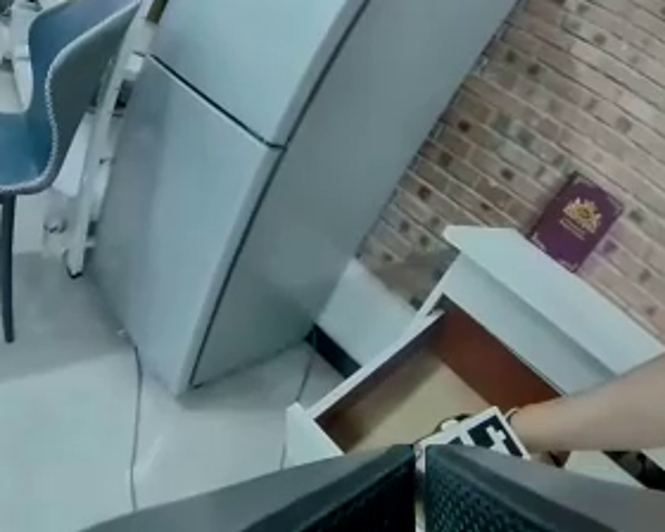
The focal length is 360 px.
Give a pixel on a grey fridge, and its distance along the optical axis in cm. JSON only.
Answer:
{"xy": [307, 20], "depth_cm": 49.7}

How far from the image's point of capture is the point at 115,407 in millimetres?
790

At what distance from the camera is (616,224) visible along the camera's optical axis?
727 millimetres

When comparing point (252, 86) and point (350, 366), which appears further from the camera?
point (350, 366)

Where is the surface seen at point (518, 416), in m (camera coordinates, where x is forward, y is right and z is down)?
(0.334, 0.196, 0.166)

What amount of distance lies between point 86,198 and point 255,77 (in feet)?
2.23

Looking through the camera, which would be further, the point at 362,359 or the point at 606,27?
the point at 362,359

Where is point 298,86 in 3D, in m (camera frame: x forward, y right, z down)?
(0.525, -0.059, -0.272)

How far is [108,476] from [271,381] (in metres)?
0.51

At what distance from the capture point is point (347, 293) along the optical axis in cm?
118.8

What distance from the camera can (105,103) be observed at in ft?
2.65

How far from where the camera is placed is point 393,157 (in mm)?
891

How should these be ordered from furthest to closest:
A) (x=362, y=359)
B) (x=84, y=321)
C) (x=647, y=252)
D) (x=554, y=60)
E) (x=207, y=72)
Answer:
(x=362, y=359), (x=84, y=321), (x=554, y=60), (x=647, y=252), (x=207, y=72)

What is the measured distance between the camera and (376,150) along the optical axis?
32.10 inches

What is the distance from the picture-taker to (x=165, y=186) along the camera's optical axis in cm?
74.9

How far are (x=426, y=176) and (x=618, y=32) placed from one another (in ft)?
2.24

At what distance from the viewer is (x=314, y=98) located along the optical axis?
570mm

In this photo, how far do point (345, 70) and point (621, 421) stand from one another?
0.63 meters
